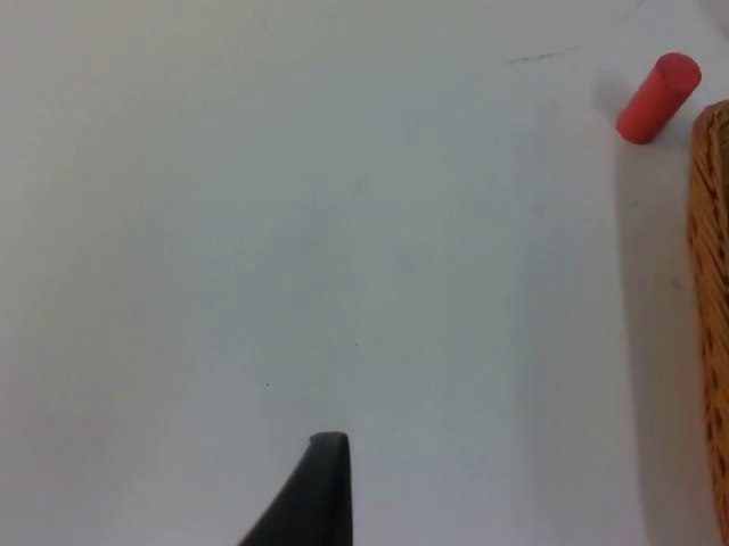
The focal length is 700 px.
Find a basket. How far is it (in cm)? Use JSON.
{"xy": [710, 141], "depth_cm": 44.6}
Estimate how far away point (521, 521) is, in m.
0.376
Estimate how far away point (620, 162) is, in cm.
48.3
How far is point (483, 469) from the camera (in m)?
0.386
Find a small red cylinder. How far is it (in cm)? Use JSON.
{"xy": [674, 76], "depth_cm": 44.4}
